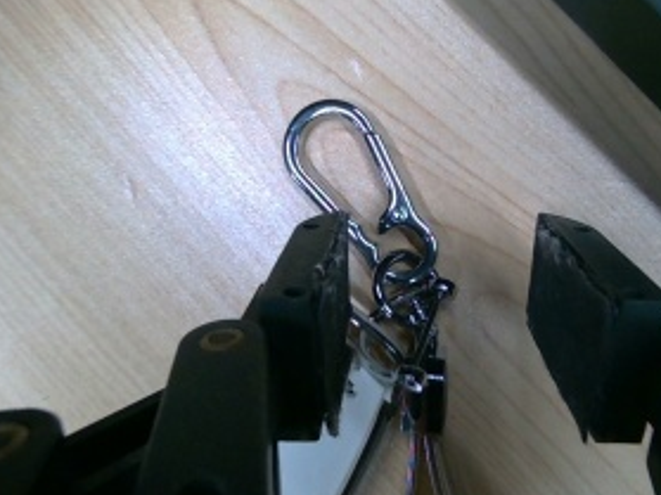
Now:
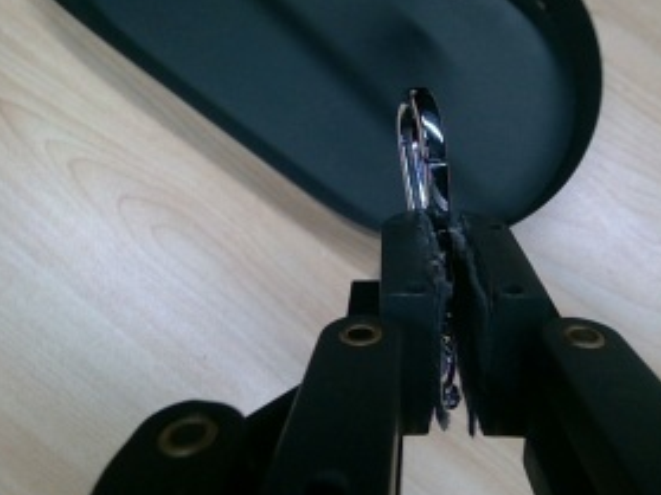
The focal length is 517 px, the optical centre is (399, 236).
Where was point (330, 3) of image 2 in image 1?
out of view
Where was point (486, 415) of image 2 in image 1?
on the gripper
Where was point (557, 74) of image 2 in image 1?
out of view
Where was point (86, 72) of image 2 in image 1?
out of view
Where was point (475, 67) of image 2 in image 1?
out of view
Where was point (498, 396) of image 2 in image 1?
on the gripper
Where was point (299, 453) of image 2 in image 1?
on the gripper
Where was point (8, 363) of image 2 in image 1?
hidden
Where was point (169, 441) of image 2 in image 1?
on the gripper
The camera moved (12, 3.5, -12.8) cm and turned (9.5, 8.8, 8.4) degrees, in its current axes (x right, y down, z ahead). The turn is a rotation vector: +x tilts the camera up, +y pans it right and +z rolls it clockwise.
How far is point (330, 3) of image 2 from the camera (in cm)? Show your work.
Match in image 1: out of view, so can't triangulate
Depth ≈ 26.0 cm
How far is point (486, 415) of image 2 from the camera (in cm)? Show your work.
Match in image 1: it moves with the camera, so can't triangulate
Depth ≈ 8.1 cm
